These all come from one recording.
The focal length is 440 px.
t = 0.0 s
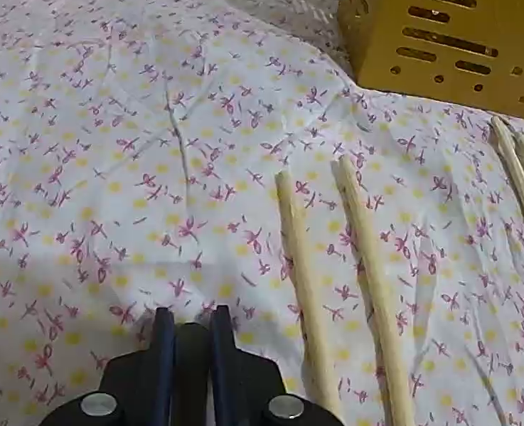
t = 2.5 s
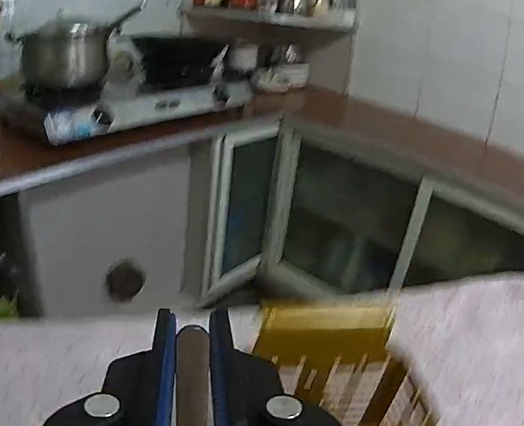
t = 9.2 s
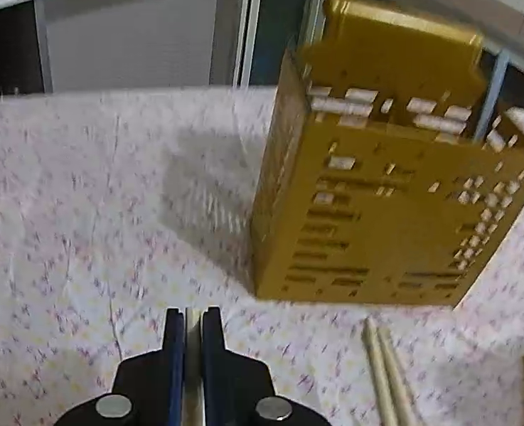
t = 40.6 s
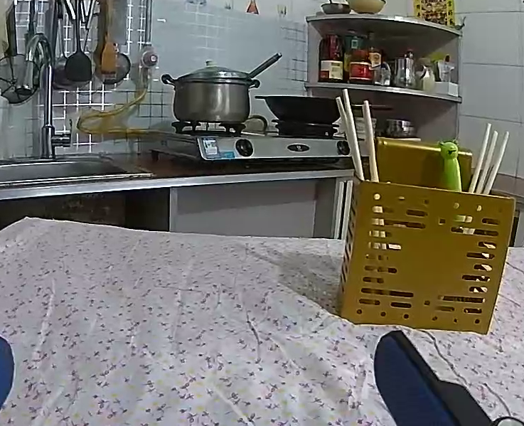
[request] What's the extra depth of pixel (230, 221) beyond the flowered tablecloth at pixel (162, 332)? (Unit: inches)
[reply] approx. 36.8 inches
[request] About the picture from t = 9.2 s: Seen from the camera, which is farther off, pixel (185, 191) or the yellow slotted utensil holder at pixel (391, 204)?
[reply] pixel (185, 191)
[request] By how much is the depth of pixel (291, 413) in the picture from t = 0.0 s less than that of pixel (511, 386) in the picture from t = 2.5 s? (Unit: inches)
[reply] 15.7 inches
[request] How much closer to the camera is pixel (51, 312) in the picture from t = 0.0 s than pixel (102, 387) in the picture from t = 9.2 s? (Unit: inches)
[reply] 3.5 inches
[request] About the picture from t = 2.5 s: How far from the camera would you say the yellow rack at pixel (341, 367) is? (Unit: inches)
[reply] approx. 13.2 inches
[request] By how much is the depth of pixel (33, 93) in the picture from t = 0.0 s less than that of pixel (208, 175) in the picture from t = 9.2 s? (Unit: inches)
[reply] 6.8 inches
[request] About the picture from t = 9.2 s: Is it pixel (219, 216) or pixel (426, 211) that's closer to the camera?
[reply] pixel (426, 211)
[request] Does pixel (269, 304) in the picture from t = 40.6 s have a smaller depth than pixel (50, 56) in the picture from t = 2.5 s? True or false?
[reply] true
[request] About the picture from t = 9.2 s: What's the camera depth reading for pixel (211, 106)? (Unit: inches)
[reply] approx. 16.5 inches
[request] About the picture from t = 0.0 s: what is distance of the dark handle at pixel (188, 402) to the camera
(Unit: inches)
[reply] approx. 4.1 inches
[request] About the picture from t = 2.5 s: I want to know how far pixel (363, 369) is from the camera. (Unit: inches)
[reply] approx. 13.5 inches
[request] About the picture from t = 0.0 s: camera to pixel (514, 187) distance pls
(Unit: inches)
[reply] approx. 6.7 inches
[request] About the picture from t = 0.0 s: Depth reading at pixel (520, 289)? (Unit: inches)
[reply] approx. 5.6 inches
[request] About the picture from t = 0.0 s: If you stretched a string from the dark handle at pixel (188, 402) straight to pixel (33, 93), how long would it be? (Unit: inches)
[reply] approx. 5.7 inches
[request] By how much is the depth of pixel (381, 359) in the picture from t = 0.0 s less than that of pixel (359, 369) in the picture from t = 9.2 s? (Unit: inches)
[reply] 4.9 inches
